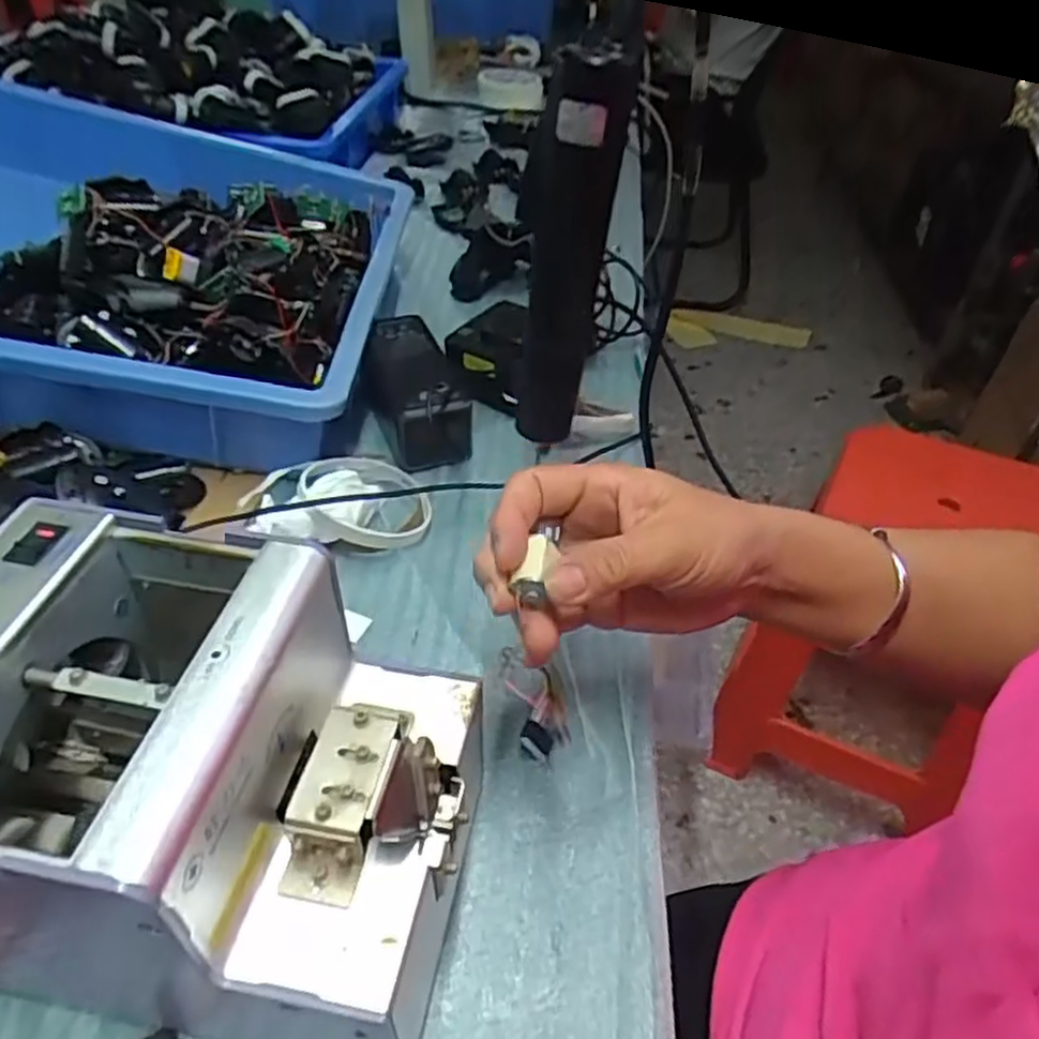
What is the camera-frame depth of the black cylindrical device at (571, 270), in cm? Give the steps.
Edge pixels: (597, 47), (526, 437)
Real size across the view ≈ 20.0 cm
Apparent size = √((597 − 526)² + (437 − 47)²) = 396 px
Focal length ≈ 780 px
Depth = focal length × real size / apparent size = 780 × 20.0 / 396 = 39.4 cm
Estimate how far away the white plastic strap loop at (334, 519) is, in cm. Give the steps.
Edge pixels: (241, 496), (432, 518)
Real size across the view ≈ 12.1 cm
Apparent size = √((432 − 241)² + (518 − 496)²) = 192 px
Depth = focal length × real size / apparent size = 780 × 12.1 / 192 = 49.2 cm
